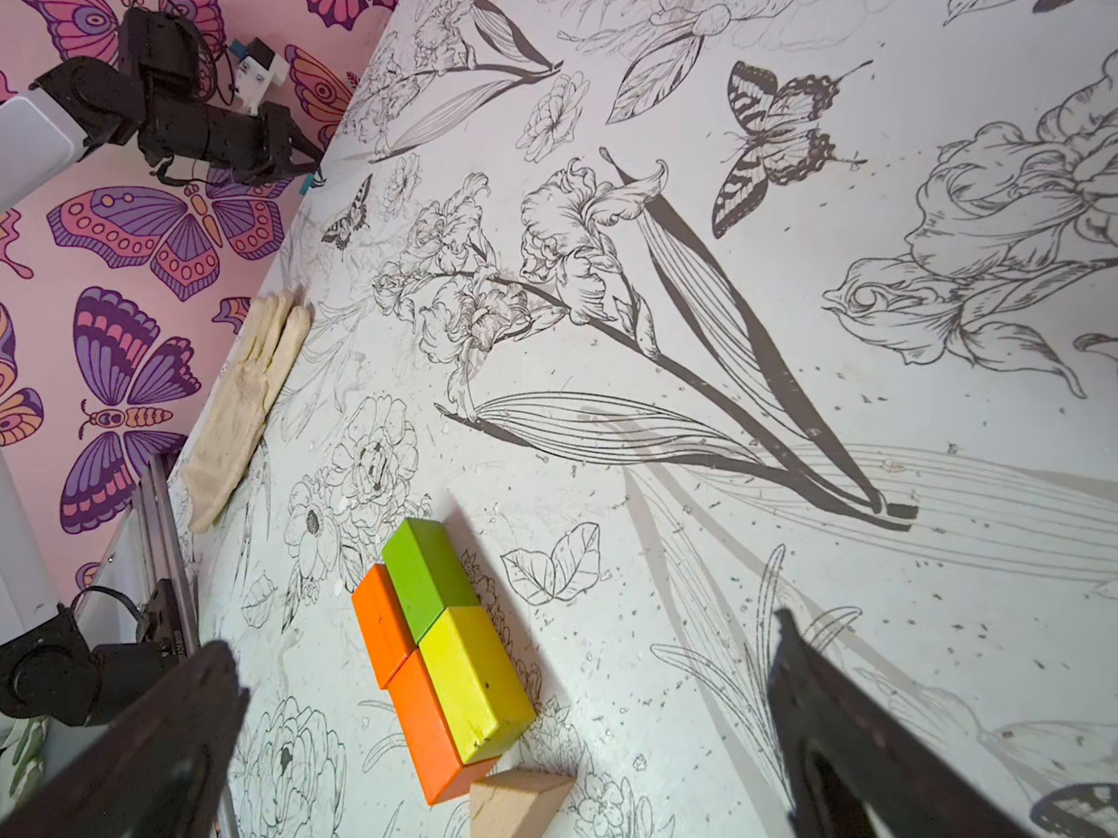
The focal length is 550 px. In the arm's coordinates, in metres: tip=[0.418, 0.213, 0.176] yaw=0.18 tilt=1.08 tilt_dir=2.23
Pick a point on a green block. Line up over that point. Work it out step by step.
Green block: at (429, 578)
Going straight down, the gripper lands at: (783, 655)
Error right in the image: about -0.171 m
Error up in the image: about 0.032 m
Image right, in the arm's axes = (cos(yaw), sin(yaw)) = (cos(0.18), sin(0.18)) = (0.984, 0.179)
Image up, in the arm's axes = (-sin(yaw), cos(yaw)) = (-0.179, 0.984)
Move = error right * image right + error up * image up = -0.171 * (0.984, 0.179) + 0.032 * (-0.179, 0.984) = (-0.174, 0.001) m
Goal = tip + move = (0.418, 0.213) + (-0.174, 0.001) = (0.244, 0.214) m
Length of the move = sqrt((-0.174)^2 + 0.001^2) = 0.174 m
Lined up already (within 0.02 m)? 0.174 >= 0.02, so no
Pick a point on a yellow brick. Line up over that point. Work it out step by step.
Yellow brick: at (477, 685)
Going straight down, the gripper lands at: (783, 655)
Error right in the image: about -0.134 m
Error up in the image: about -0.015 m
Image right, in the arm's axes = (cos(yaw), sin(yaw)) = (cos(0.18), sin(0.18)) = (0.984, 0.179)
Image up, in the arm's axes = (-sin(yaw), cos(yaw)) = (-0.179, 0.984)
Move = error right * image right + error up * image up = -0.134 * (0.984, 0.179) + (-0.015) * (-0.179, 0.984) = (-0.129, -0.039) m
Goal = tip + move = (0.418, 0.213) + (-0.129, -0.039) = (0.289, 0.174) m
Length of the move = sqrt((-0.129)^2 + (-0.039)^2) = 0.135 m
Lined up already (within 0.02 m)? 0.135 >= 0.02, so no
